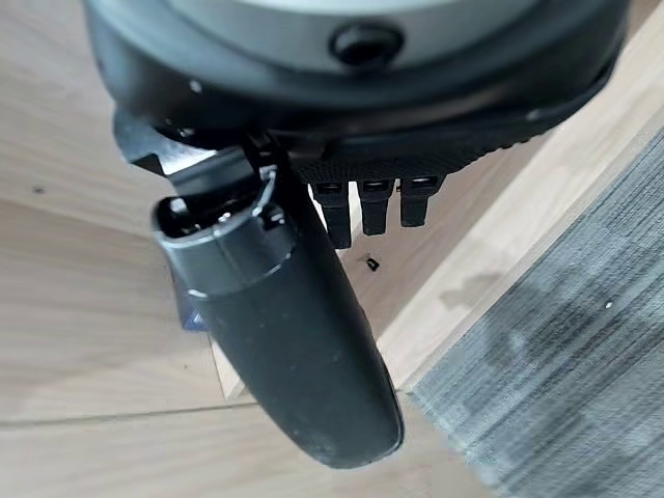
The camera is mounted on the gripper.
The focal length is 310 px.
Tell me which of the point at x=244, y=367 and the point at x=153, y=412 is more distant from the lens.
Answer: The point at x=153, y=412 is further away.
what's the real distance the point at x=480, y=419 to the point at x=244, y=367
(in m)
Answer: They're about 0.681 m apart.
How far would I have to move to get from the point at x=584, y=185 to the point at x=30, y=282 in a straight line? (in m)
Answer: Looks like 0.787 m.
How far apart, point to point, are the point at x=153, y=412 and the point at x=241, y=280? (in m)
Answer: I'd say 0.362 m.
